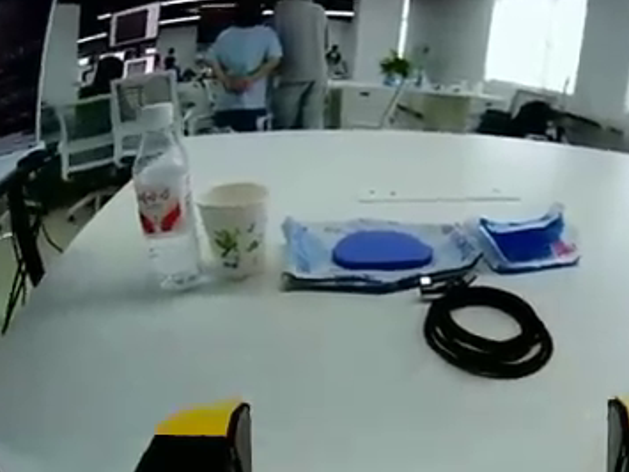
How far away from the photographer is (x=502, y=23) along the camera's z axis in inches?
141.82

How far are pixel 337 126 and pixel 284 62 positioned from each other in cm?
87.0

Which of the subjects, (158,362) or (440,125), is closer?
(158,362)

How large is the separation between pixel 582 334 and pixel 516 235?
0.153m

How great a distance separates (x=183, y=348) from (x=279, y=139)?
77.6 cm

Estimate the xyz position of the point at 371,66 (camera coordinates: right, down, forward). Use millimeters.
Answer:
(747, -2590, 5311)

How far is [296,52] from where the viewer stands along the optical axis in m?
2.473

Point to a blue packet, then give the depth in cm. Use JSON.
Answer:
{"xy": [528, 238], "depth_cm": 39.8}

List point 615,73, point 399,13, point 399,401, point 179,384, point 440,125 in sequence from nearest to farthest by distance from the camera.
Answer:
1. point 399,401
2. point 179,384
3. point 615,73
4. point 440,125
5. point 399,13

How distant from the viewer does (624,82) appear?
200.3 centimetres

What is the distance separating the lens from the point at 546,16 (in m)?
2.828

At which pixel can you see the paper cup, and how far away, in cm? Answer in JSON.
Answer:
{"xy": [234, 228], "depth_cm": 35.7}

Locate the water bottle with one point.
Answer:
[165,197]

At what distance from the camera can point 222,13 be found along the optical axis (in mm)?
2590

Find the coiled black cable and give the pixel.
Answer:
(488, 330)

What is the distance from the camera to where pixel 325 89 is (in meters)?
2.751

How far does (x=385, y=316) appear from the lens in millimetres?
323

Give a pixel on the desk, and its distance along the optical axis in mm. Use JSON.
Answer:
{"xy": [399, 467], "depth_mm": 190}

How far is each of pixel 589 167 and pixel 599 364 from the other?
2.900 feet

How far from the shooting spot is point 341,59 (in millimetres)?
5562

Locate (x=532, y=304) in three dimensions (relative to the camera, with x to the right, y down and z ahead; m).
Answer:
(0.213, 0.069, 0.322)

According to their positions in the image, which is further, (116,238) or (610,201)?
(610,201)
